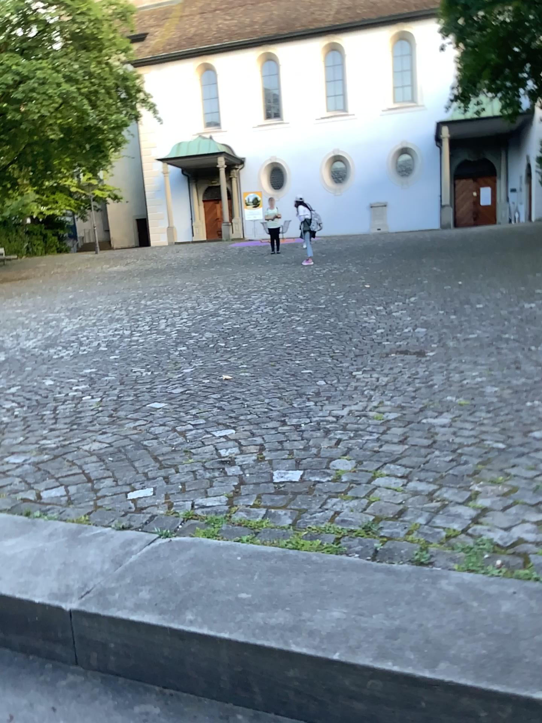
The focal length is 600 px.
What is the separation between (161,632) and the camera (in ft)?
3.90

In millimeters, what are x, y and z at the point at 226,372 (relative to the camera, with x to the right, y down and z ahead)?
(-290, 127, 3943)

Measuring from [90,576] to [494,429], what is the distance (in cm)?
158

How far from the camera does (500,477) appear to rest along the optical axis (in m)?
1.80

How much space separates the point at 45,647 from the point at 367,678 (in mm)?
736

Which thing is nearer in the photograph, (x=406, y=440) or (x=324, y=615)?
(x=324, y=615)

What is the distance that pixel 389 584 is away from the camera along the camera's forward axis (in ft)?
4.12

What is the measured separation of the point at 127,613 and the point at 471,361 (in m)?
2.91

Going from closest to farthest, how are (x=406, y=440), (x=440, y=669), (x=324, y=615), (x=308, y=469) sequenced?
(x=440, y=669)
(x=324, y=615)
(x=308, y=469)
(x=406, y=440)

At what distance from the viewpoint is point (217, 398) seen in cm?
326

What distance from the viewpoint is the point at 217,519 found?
66.3 inches

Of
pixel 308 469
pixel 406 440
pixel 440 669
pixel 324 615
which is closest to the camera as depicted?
pixel 440 669

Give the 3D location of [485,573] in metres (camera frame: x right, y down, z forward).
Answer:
(0.46, 0.46, 1.27)

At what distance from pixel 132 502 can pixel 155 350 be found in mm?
3130

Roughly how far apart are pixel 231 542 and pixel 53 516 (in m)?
0.62

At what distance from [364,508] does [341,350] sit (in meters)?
2.80

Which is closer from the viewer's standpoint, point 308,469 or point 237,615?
point 237,615

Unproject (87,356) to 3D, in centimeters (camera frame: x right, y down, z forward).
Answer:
(-149, 2, 488)

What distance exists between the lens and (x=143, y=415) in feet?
9.88

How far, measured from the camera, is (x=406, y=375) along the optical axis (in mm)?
3475

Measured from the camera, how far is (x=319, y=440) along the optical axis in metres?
2.38

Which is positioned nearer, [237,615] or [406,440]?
[237,615]

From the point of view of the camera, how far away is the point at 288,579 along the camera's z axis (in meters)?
1.32
